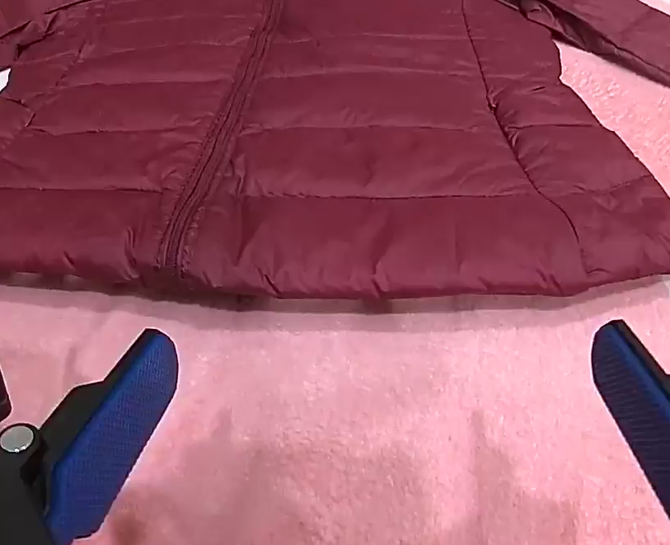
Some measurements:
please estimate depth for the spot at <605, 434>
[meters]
0.191 meters
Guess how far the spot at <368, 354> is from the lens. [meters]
0.225 meters
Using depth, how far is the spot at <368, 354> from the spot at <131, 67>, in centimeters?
29.7 centimeters
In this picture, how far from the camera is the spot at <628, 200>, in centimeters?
24.2 centimeters
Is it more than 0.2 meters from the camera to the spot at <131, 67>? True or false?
True
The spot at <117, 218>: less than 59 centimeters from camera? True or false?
True
